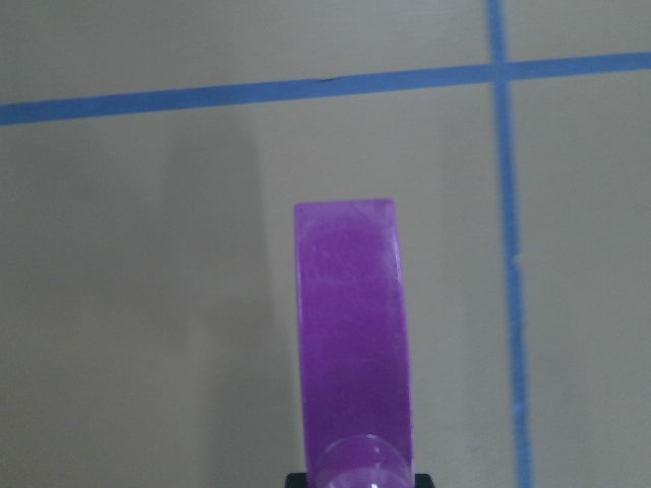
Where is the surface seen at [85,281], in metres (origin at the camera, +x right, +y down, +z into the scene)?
(-0.121, 0.017, 0.239)

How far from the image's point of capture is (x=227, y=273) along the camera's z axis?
245 mm

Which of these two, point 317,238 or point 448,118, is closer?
point 317,238

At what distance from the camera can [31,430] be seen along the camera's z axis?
0.781ft

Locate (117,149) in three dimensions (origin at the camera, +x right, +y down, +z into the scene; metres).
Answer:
(-0.105, -0.049, 0.237)

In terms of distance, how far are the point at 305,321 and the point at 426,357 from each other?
130 mm

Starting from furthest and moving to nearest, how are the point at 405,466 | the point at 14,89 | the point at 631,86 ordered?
the point at 631,86, the point at 14,89, the point at 405,466

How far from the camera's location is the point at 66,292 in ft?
0.781

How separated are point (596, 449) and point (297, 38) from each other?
0.285 m

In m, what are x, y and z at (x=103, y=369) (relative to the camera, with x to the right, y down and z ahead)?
(-0.114, 0.063, 0.242)

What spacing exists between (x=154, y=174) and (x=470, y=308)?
7.16 inches

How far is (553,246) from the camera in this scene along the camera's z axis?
0.265 meters

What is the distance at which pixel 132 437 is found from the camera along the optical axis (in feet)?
0.799

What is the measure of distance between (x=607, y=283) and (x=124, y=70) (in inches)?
11.22

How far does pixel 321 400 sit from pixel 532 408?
0.173 m

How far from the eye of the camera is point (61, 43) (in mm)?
232

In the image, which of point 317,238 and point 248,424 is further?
point 248,424

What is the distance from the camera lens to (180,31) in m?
0.238

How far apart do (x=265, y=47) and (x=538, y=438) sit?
0.859 ft

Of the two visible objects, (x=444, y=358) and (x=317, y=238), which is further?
(x=444, y=358)

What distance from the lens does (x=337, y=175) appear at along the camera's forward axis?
249 mm

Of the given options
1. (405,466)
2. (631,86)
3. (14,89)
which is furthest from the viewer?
(631,86)

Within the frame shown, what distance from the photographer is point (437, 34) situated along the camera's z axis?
25.3cm
